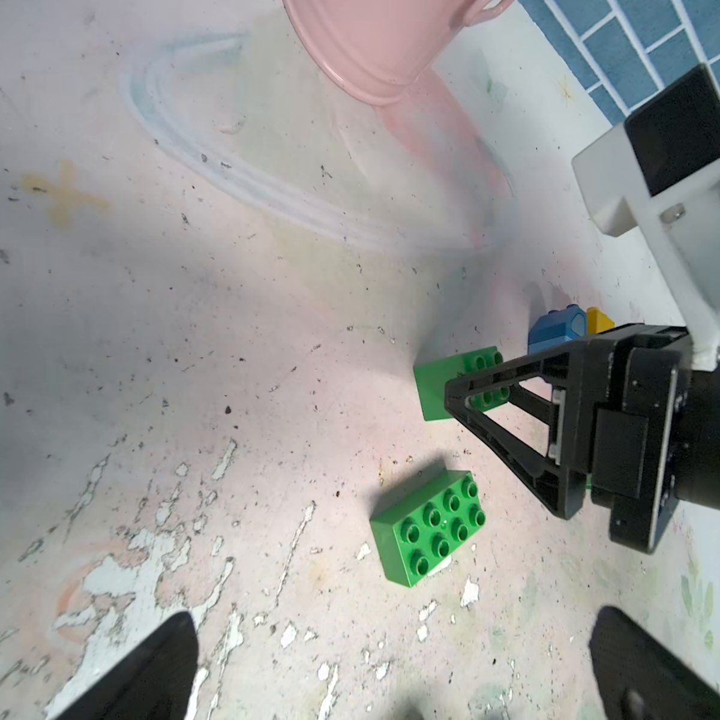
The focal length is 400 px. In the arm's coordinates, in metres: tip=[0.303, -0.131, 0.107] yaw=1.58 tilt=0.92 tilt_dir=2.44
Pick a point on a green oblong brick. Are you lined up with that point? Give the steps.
Green oblong brick: at (427, 527)
Going straight down, the gripper lands at: (243, 550)
Gap right in the image ~ 0.086 m
Gap up in the image ~ 0.002 m
Image right, in the arm's axes = (cos(yaw), sin(yaw)) = (cos(1.58), sin(1.58)) = (-0.009, 1.000)
Image up, in the arm's axes = (-sin(yaw), cos(yaw)) = (-1.000, -0.009)
Move = gap right * image right + gap up * image up = 0.086 * (-0.009, 1.000) + 0.002 * (-1.000, -0.009) = (-0.003, 0.086) m
Target = tip + move = (0.303, -0.131) + (-0.003, 0.086) = (0.300, -0.045) m
Length of the move = sqrt((-0.003)**2 + 0.086**2) = 0.086 m
Lined up (within 0.02 m)? 0.086 >= 0.02, so no
